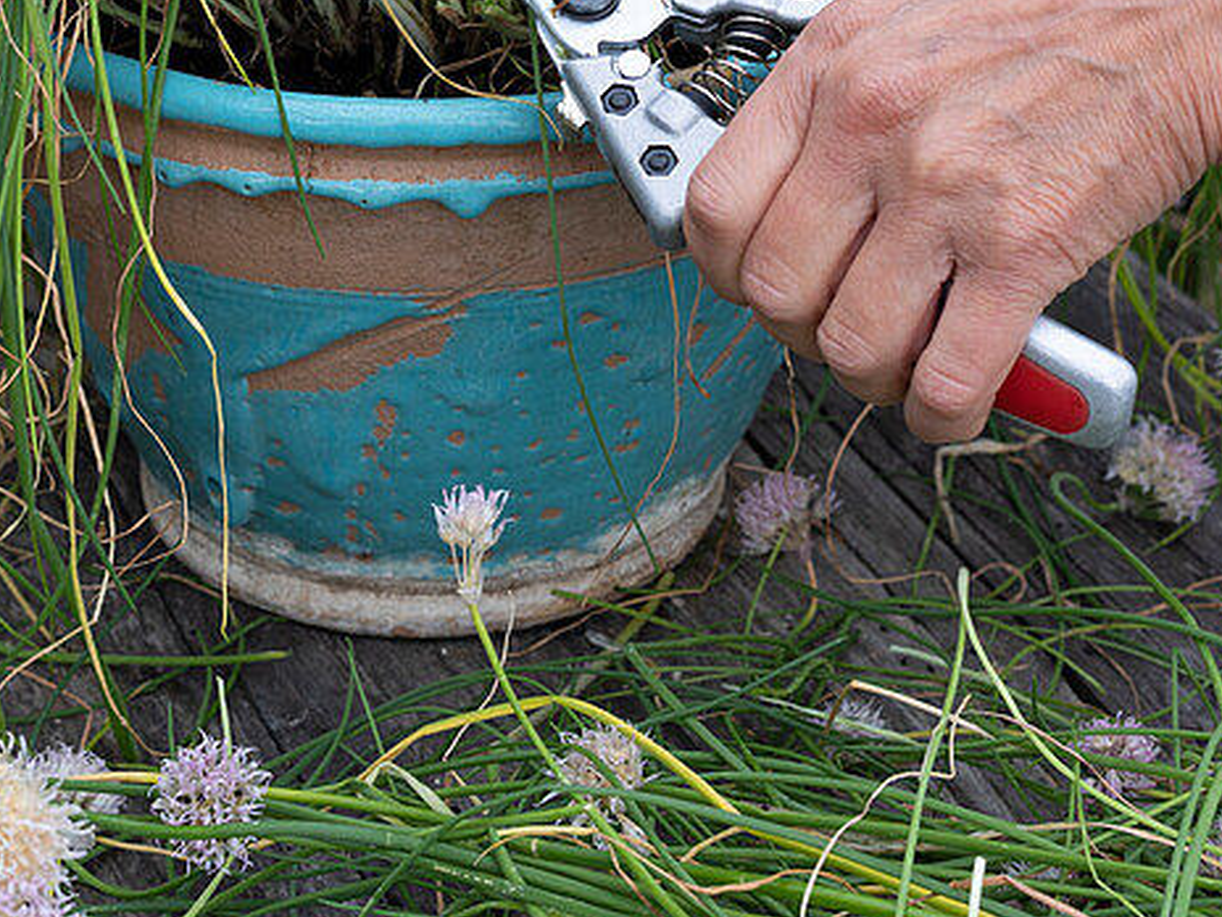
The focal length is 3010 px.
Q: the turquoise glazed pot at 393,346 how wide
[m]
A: 0.148 m
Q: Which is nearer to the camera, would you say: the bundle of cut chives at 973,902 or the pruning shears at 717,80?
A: the bundle of cut chives
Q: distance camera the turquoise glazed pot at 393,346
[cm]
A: 61.8 cm
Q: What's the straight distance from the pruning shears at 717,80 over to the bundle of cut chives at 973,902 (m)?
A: 0.185 m
